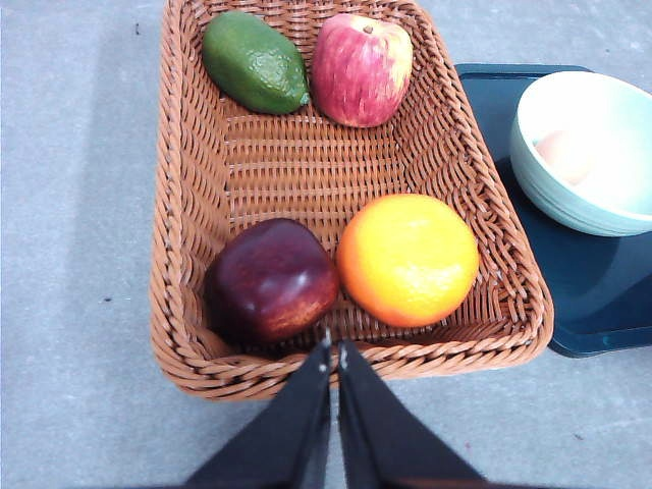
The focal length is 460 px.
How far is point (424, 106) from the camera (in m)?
0.339
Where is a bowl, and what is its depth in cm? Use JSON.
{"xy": [601, 107], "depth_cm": 37.5}
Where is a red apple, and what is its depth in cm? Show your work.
Position in the image: (363, 55)
Opposite edges: (313, 61), (407, 82)
Span in pixels = √((407 - 313)² + (82 - 61)²) = 96 px
Real span ≈ 6.7 cm
Distance from the camera = focal length × real span / span in pixels = 460 × 6.7 / 96 = 32.1 cm
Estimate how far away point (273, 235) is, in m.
0.228
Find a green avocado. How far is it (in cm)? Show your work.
Position in the image: (252, 61)
Opposite edges: (233, 97), (279, 33)
Span in pixels = √((279 - 233)² + (97 - 33)²) = 79 px
Real span ≈ 5.4 cm
Distance from the camera = focal length × real span / span in pixels = 460 × 5.4 / 79 = 31.4 cm
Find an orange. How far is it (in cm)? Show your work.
Position in the image: (409, 259)
Opposite edges: (360, 211), (455, 307)
Span in pixels = √((455 - 360)² + (307 - 211)²) = 135 px
Real span ≈ 7.2 cm
Distance from the camera = focal length × real span / span in pixels = 460 × 7.2 / 135 = 24.5 cm
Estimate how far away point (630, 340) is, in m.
0.303
